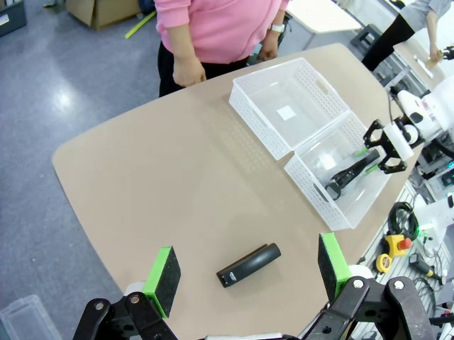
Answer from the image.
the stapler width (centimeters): 3.4
